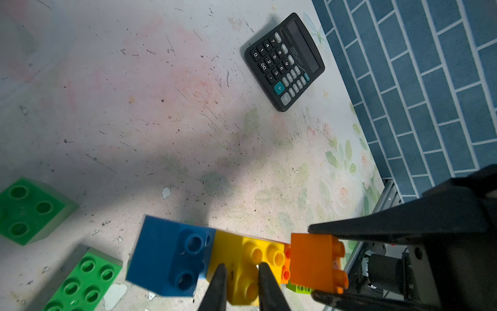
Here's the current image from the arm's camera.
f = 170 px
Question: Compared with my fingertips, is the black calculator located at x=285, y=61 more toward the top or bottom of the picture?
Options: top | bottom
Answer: top

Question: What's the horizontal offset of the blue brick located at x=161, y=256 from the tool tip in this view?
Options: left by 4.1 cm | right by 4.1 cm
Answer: left by 4.1 cm

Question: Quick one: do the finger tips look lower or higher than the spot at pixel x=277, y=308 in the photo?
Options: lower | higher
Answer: higher

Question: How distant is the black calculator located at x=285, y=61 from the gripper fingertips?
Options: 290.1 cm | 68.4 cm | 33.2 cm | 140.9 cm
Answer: 33.2 cm

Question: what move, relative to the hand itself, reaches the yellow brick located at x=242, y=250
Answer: Left by 0.0 cm, up by 1.2 cm, back by 0.1 cm

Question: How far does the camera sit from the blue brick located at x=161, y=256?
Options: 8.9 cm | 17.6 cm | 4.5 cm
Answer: 8.9 cm

